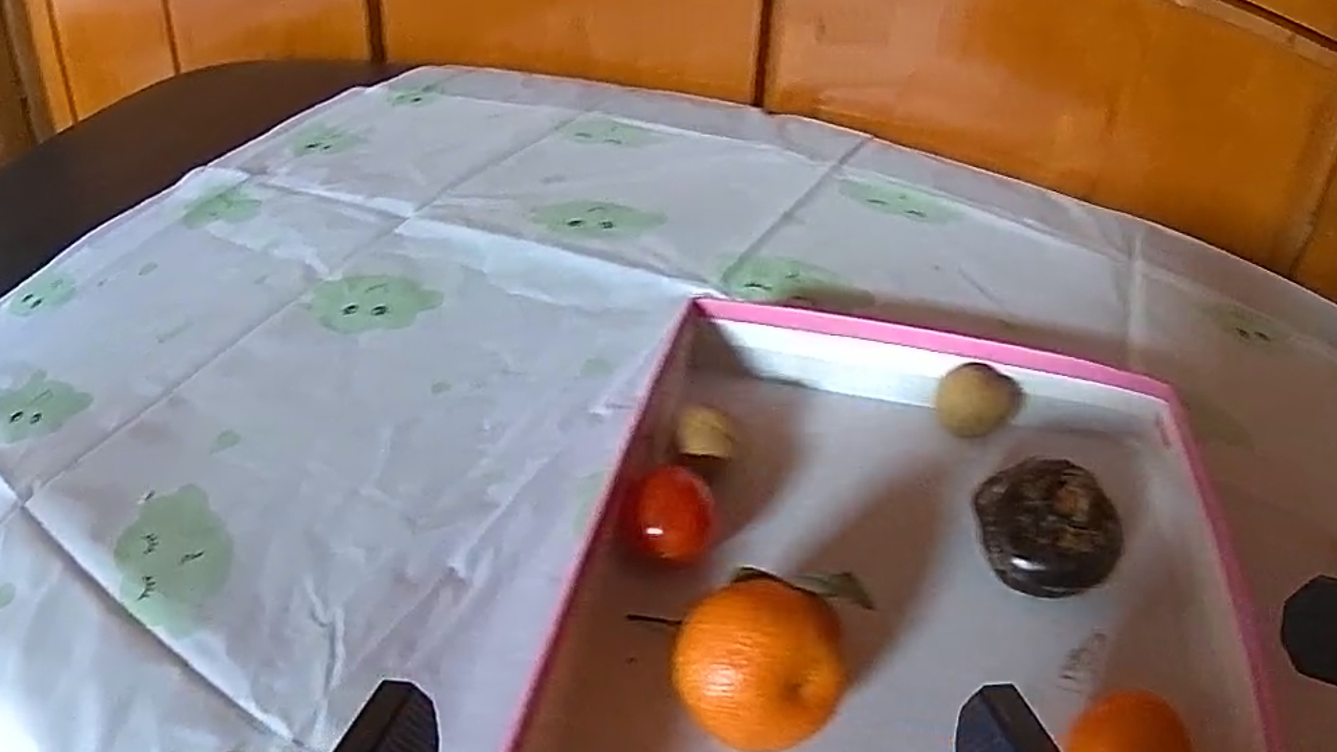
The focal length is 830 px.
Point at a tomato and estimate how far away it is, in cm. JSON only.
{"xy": [667, 508], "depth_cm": 22.7}
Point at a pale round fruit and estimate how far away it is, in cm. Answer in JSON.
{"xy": [973, 399], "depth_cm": 27.5}
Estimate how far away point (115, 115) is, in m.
0.575
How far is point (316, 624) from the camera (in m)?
0.219
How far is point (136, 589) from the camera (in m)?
0.221
